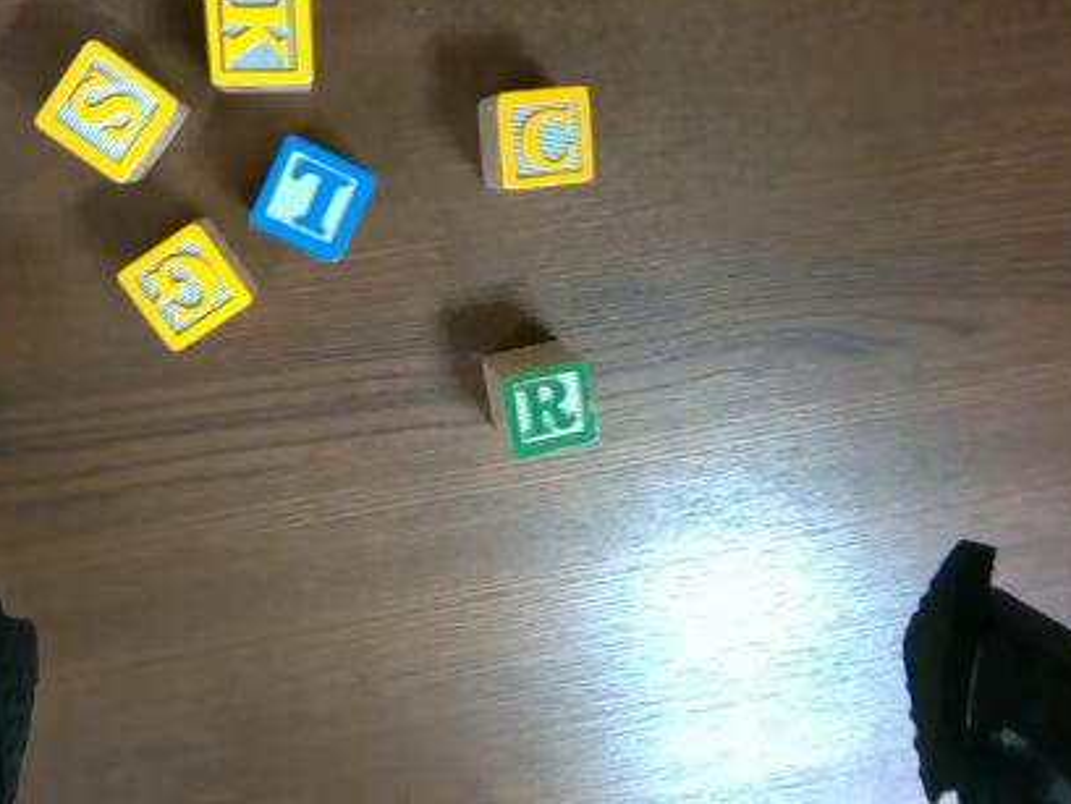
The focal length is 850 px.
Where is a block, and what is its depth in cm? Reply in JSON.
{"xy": [111, 113], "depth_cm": 25.1}
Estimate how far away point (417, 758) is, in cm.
34.4
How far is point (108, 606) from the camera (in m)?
0.313
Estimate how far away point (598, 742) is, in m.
0.355
